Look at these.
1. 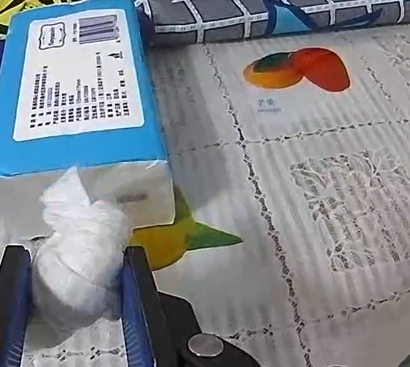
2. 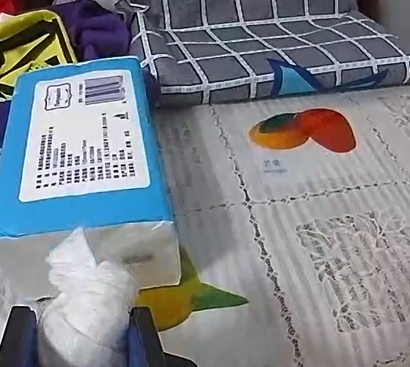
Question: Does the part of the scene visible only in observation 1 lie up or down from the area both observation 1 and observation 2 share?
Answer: Down.

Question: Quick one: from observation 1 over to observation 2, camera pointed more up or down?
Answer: Up.

